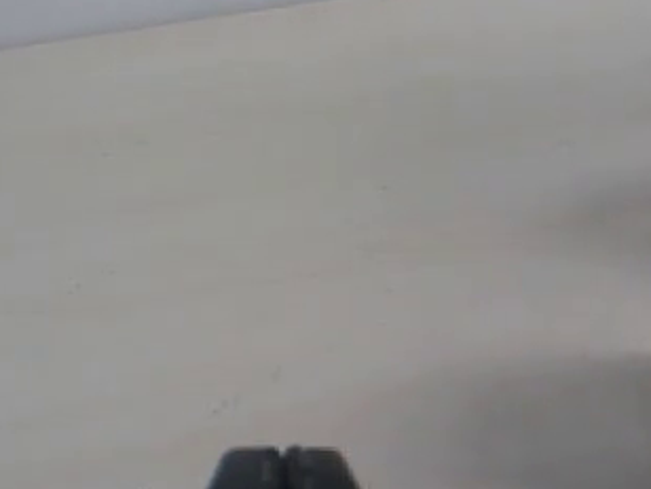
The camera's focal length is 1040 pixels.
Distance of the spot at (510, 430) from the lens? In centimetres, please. 36
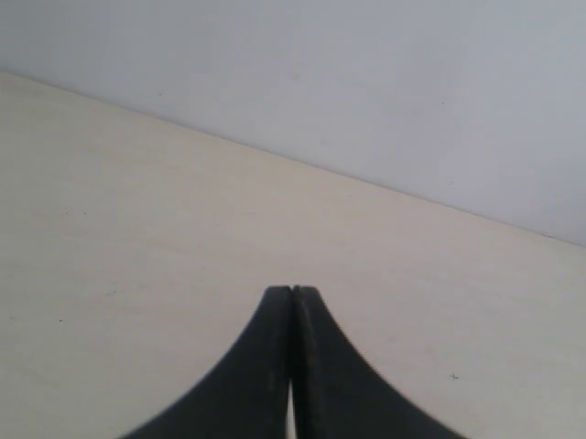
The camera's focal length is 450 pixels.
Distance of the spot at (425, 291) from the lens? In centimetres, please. 54
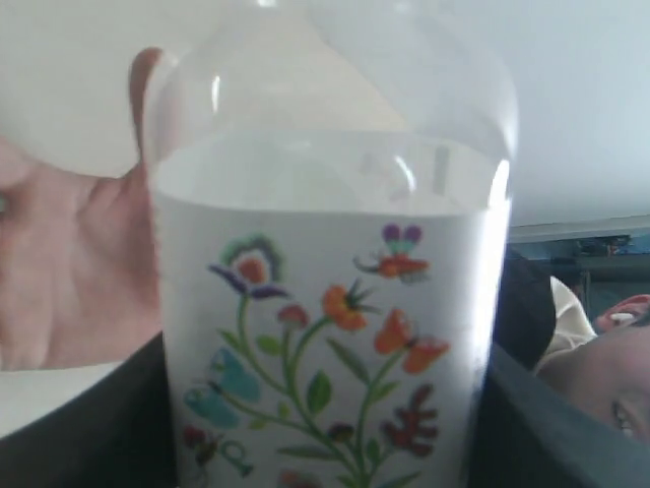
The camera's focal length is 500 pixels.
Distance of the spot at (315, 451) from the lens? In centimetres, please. 8
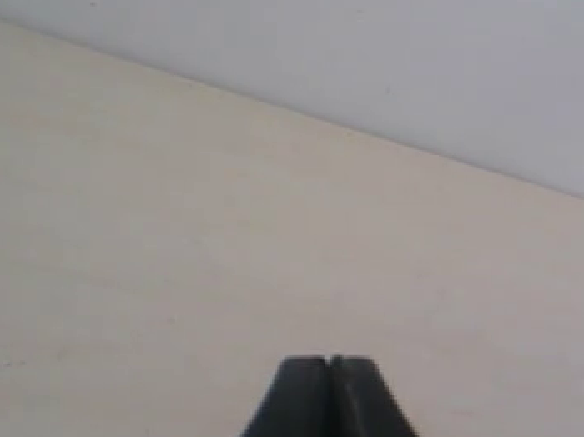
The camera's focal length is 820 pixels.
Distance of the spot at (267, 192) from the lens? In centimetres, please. 57
